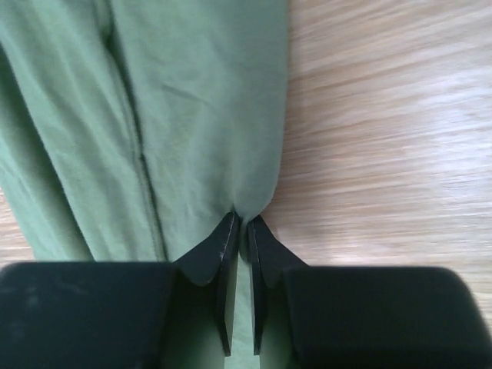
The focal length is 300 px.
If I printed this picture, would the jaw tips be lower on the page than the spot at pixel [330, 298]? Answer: no
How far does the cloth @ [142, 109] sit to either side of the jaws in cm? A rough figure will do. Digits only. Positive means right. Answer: -5
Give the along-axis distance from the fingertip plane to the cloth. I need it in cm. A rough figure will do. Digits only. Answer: 4
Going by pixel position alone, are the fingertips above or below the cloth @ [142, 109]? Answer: below
